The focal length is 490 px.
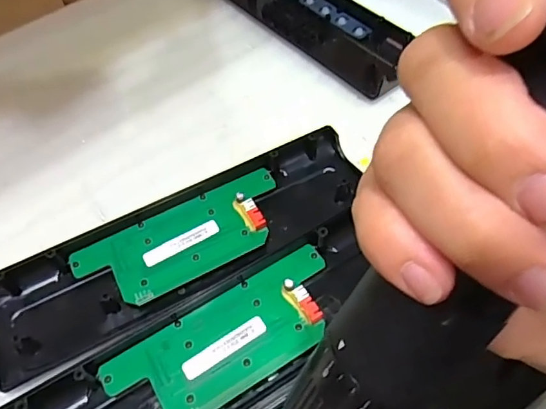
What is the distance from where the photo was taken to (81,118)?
1.315ft

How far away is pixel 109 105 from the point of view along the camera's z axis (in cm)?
40.6

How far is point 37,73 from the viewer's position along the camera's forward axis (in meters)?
0.438

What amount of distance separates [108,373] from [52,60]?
310mm

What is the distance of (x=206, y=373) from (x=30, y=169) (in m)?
0.218

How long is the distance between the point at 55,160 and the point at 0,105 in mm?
87

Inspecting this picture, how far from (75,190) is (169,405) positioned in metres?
0.177

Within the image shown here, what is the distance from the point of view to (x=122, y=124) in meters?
0.390

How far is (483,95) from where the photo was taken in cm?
9.3

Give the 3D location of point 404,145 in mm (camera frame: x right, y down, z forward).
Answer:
(28, -13, 105)

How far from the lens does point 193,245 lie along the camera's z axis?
31.0 cm

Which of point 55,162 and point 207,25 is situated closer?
point 55,162

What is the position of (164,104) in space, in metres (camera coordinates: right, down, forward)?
(-0.088, -0.081, 0.397)

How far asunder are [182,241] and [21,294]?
0.099 m

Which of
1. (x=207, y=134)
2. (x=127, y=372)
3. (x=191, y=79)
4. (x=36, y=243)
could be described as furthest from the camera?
(x=191, y=79)

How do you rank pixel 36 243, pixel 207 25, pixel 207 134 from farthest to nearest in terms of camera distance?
1. pixel 207 25
2. pixel 207 134
3. pixel 36 243

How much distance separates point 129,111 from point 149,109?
17mm

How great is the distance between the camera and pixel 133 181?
35.7 cm

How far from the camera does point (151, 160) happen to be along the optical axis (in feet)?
1.208

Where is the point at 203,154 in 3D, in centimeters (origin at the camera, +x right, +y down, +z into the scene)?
(-5.1, -3.7, 36.1)

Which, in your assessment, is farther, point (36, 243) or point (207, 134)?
point (207, 134)

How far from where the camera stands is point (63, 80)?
16.99 inches

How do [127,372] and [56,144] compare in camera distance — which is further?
[56,144]
